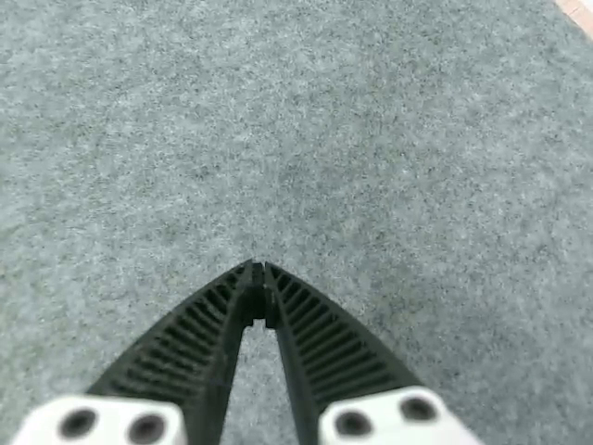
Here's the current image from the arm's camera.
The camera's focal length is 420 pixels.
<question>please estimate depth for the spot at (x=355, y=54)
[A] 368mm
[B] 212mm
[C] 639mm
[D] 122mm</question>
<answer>[B]</answer>
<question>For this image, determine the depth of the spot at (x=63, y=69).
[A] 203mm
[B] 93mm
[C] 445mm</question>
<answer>[A]</answer>
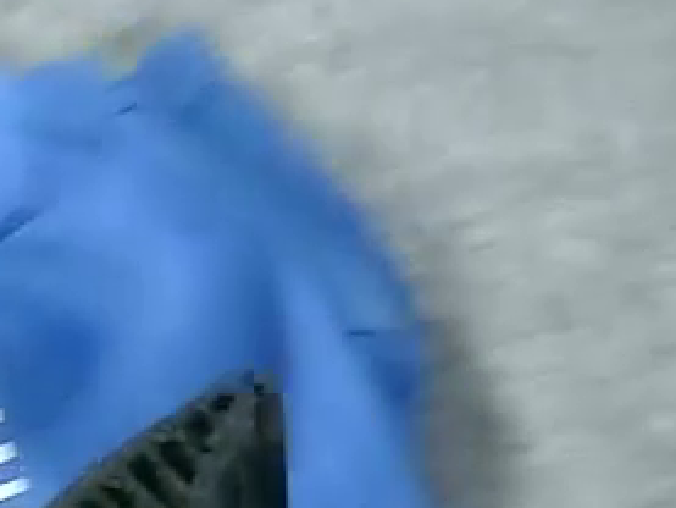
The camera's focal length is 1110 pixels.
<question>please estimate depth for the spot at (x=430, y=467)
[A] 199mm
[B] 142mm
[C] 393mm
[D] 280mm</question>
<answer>[D]</answer>
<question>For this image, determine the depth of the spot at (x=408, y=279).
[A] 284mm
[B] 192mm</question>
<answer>[A]</answer>
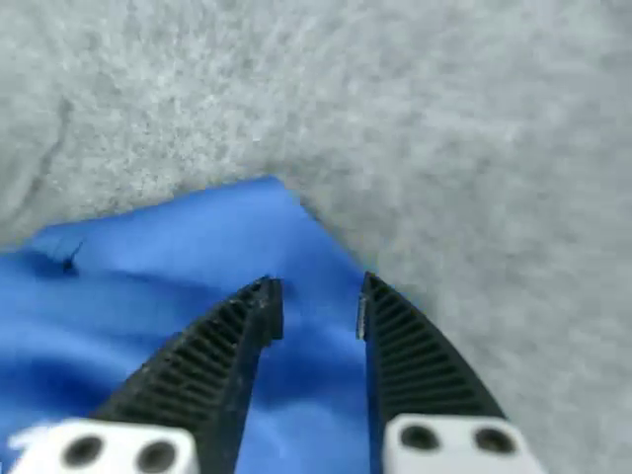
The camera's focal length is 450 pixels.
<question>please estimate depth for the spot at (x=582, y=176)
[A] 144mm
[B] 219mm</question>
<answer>[A]</answer>
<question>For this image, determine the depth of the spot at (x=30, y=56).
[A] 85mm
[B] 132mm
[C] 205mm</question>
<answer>[B]</answer>
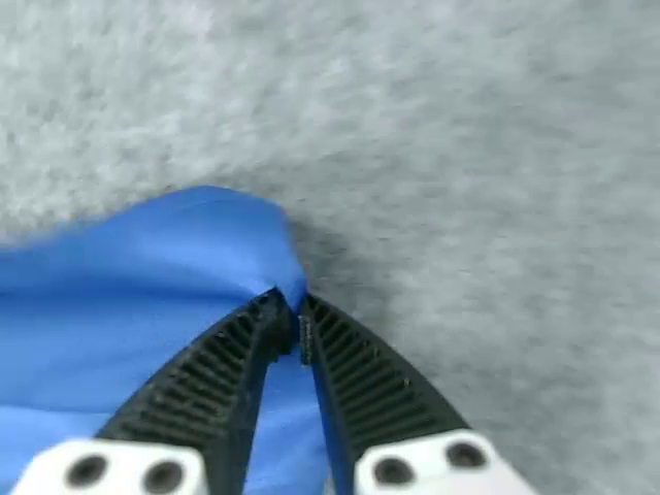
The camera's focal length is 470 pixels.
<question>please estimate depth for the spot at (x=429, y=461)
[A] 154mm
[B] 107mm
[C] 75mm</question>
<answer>[C]</answer>
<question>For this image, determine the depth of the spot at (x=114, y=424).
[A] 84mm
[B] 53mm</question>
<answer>[A]</answer>
